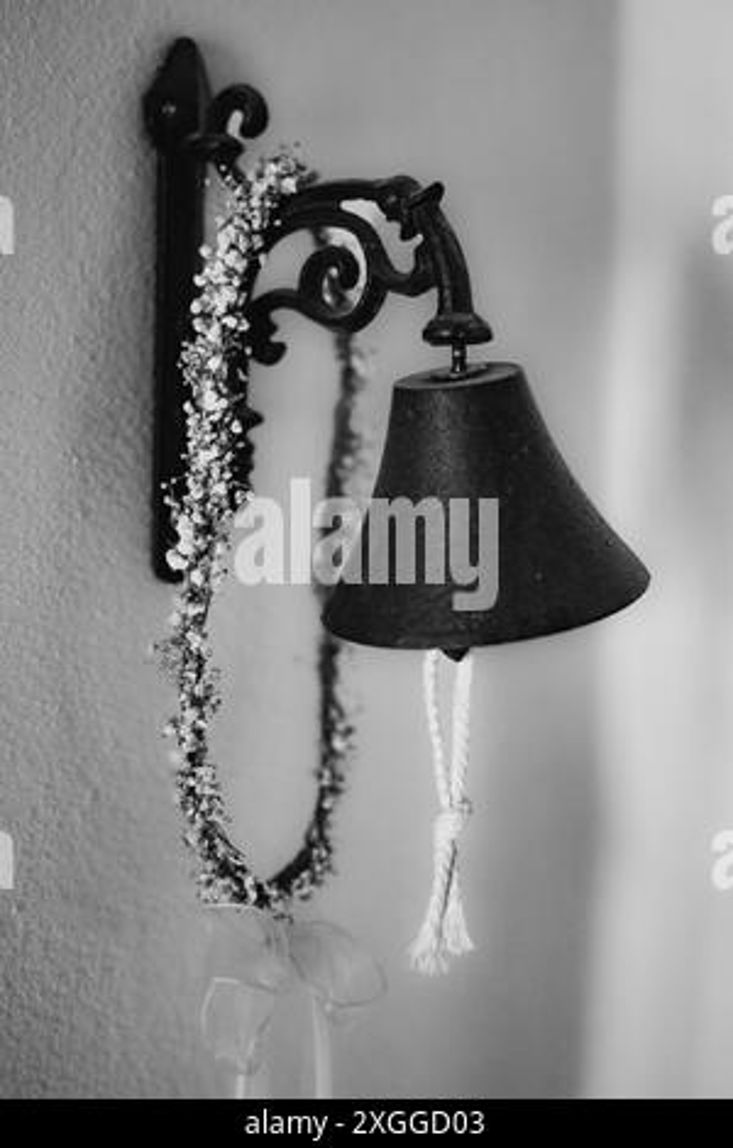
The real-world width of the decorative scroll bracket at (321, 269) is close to 160 millimeters.
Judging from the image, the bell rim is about 106 millimeters long.
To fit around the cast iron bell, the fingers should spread 92 millimeters.
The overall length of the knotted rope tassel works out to 119 millimeters.
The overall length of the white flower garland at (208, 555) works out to 272 millimeters.
